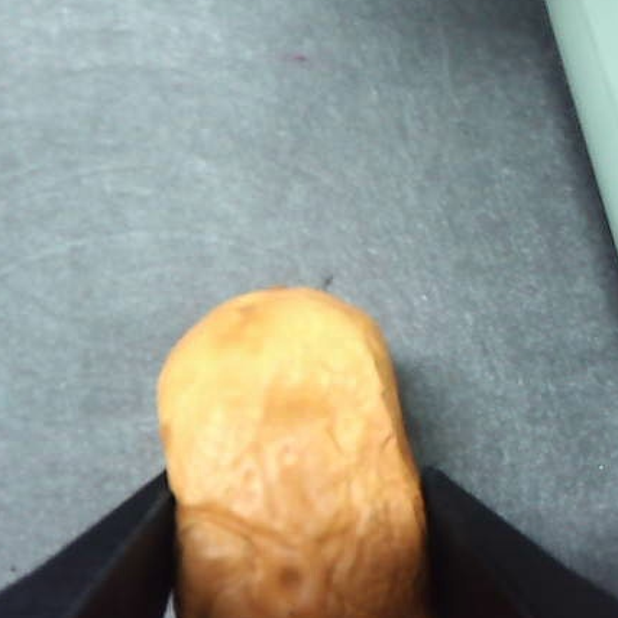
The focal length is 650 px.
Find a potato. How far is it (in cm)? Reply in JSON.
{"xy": [297, 491], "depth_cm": 9.8}
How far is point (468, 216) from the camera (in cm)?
18.1
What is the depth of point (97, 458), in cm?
15.4
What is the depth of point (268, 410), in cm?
10.3
